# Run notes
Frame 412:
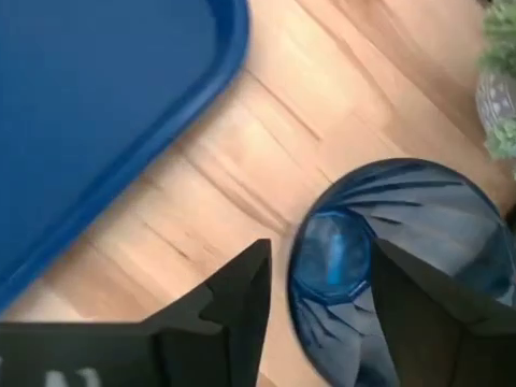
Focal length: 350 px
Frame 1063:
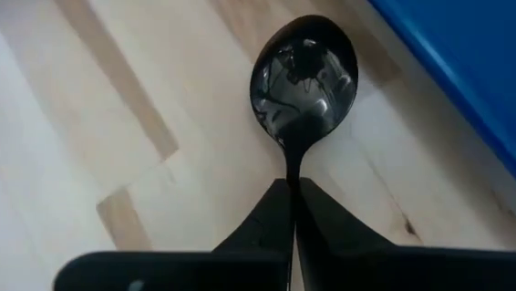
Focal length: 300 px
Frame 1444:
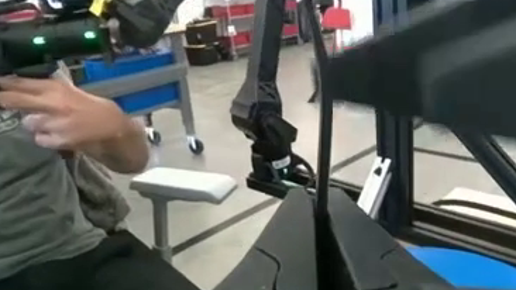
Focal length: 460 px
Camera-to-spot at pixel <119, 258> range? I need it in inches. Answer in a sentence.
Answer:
Measured from the camera, the spot at pixel <119, 258> is 31.7 inches away.
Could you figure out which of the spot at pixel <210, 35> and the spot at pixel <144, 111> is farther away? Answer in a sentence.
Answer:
Depth comparison of the spot at pixel <210, 35> and the spot at pixel <144, 111>: the farther is the spot at pixel <210, 35>.
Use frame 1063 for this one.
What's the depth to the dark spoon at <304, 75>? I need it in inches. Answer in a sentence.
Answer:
The distance between the camera and the dark spoon at <304, 75> comes out to 3.9 inches.
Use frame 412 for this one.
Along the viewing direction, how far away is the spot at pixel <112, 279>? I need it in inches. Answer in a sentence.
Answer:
In camera coordinates, the spot at pixel <112, 279> has a depth of 8.7 inches.
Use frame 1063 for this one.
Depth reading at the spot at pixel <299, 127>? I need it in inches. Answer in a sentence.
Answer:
From the lens, the spot at pixel <299, 127> is about 3.9 inches away.
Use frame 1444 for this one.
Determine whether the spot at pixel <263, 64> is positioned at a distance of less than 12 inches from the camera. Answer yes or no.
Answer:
no
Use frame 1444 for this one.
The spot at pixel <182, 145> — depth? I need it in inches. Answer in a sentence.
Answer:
Seen from the camera, the spot at pixel <182, 145> lies at a depth of 107.4 inches.
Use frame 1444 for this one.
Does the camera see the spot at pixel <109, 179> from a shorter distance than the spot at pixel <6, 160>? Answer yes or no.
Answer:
no
